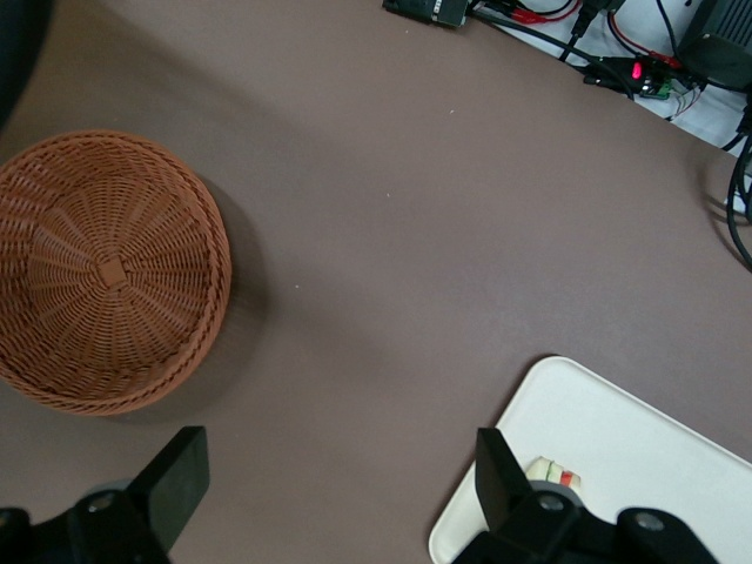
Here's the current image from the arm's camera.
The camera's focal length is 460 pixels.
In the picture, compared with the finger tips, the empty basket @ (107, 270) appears higher.
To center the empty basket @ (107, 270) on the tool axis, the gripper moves 28.6 centimeters to the left and 1.5 centimeters up.
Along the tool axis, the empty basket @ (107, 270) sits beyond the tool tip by 34.5 centimeters.
